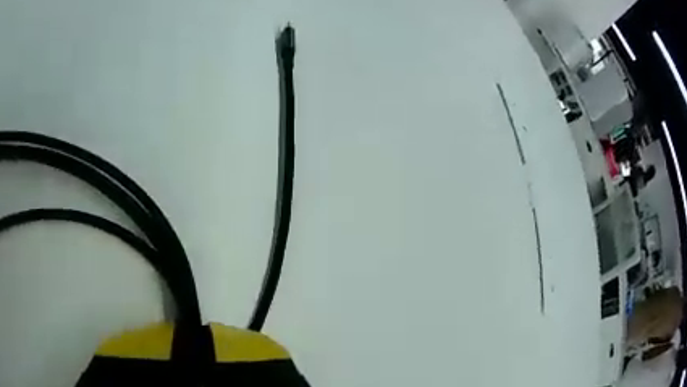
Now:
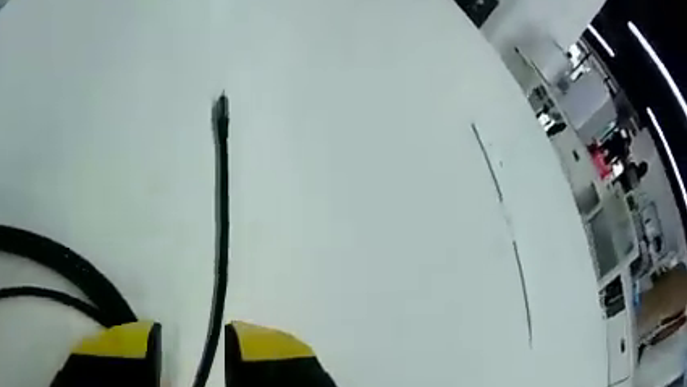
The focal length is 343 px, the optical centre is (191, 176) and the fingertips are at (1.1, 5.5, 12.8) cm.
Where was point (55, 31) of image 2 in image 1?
out of view
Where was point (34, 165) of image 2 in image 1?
[47, 77]
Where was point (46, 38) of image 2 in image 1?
out of view
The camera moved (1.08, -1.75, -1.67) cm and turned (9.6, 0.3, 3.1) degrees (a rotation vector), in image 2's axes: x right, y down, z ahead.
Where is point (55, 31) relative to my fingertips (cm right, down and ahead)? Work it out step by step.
Match in image 1: out of view, so can't triangulate
Depth by eye ≈ 24.5 cm
Right of the camera ≈ -11.1 cm
Down from the camera ≈ -11.8 cm
From the fingertips = (right, down, depth) - fingertips = (-11.1, -11.8, 24.5) - (1.1, 5.5, 12.8) = (-12.2, -17.3, 11.7) cm
Between the fingers? no
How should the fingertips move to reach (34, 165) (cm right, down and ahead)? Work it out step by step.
Match in image 1: (47, 77)
Lens distortion: too large to triangulate
Depth by eye ≈ 18.2 cm
Right of the camera ≈ -9.0 cm
Down from the camera ≈ -0.6 cm
From the fingertips = (right, down, depth) - fingertips = (-9.0, -0.6, 18.2) - (1.1, 5.5, 12.8) = (-10.1, -6.1, 5.4) cm
Between the fingers? no
